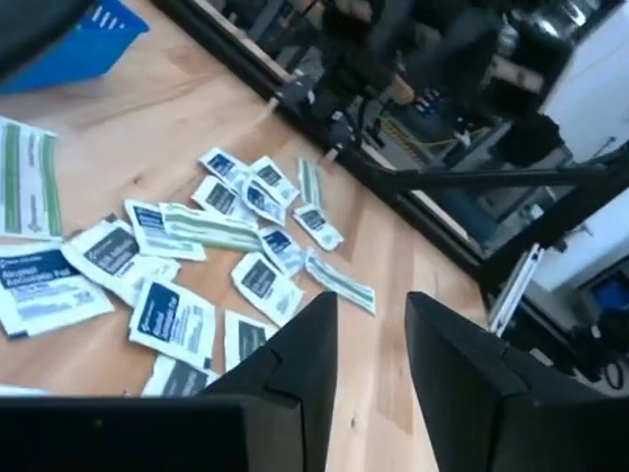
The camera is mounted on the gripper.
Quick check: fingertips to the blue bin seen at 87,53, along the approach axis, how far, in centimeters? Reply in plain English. Roughly 24.4 cm ahead of the tips.
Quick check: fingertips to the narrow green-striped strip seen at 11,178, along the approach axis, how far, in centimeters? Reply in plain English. Roughly 14.1 cm ahead of the tips.
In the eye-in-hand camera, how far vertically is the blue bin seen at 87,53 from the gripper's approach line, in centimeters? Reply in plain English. Target offset 7.9 cm up.
